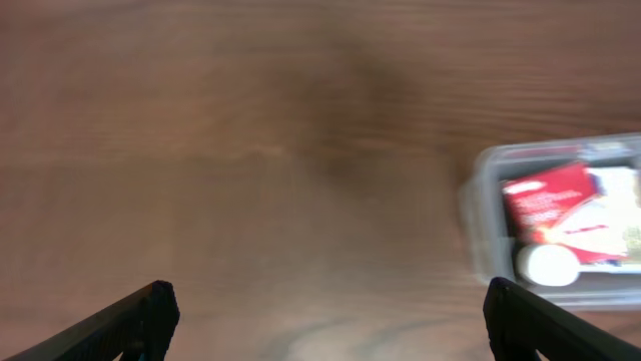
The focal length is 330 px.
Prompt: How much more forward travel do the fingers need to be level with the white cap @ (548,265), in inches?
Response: 7.0

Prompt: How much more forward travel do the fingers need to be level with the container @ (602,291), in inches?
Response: 7.0

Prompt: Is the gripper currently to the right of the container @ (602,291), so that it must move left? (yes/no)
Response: No

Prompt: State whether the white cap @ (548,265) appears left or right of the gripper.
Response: right

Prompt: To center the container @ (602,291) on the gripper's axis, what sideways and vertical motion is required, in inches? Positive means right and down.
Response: [11.3, 6.9]

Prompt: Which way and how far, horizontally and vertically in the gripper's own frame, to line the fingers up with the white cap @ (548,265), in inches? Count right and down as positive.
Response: [8.7, 5.5]

